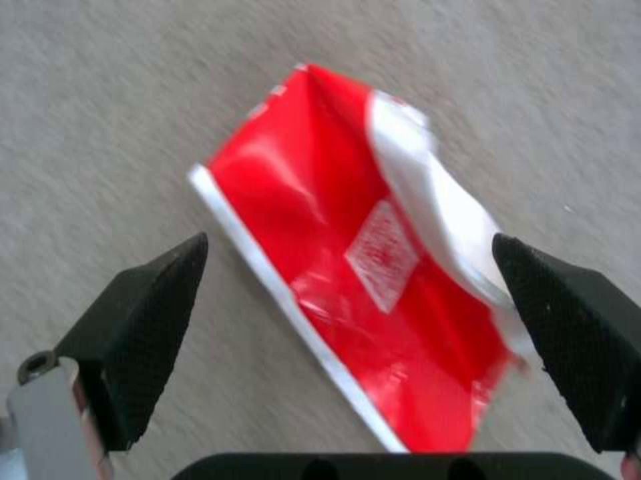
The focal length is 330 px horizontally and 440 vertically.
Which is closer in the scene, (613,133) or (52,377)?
(52,377)

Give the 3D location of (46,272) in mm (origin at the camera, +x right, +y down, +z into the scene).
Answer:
(-127, 11, 152)

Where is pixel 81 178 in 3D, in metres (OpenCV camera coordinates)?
(-0.116, -0.022, 0.159)

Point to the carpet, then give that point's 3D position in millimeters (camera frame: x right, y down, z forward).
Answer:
(120,101), at (-101, -53, 166)

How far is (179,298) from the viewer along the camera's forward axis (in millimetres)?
99

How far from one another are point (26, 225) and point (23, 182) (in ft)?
0.051

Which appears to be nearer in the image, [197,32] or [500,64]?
[197,32]

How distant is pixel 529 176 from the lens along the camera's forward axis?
0.672 ft

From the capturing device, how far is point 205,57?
177 mm

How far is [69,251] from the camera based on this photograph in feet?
0.506

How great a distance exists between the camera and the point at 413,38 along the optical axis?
201 mm

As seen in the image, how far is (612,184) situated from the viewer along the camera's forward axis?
0.214 meters

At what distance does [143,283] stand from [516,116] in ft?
0.721

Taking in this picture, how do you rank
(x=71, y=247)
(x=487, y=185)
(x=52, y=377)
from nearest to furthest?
(x=52, y=377) → (x=71, y=247) → (x=487, y=185)

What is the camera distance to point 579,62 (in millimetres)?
219

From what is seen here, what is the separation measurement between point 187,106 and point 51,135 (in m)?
0.063

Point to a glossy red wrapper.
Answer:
(354, 267)

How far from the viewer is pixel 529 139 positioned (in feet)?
0.682
